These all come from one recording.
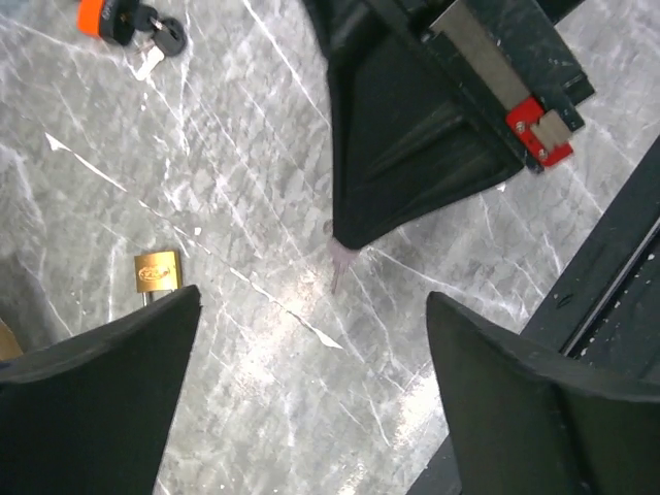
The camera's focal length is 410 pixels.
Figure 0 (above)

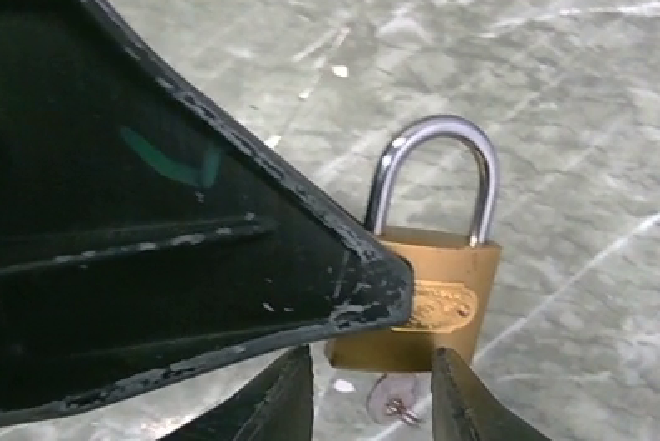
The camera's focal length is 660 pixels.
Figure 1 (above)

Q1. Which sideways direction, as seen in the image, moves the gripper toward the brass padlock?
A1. right

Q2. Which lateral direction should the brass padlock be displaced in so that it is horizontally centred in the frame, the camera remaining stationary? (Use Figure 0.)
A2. right

